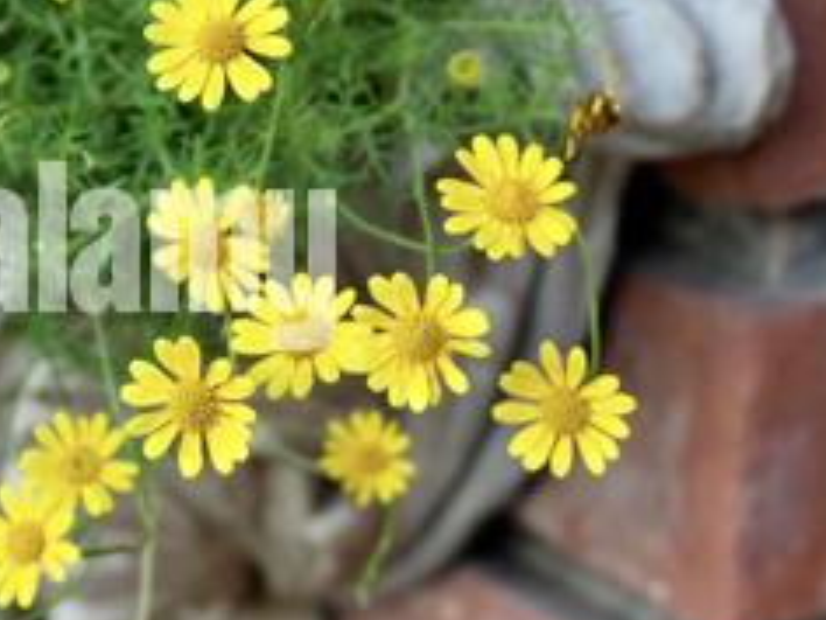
the flower stem at pixel (141,618) depth (cm)	64.3
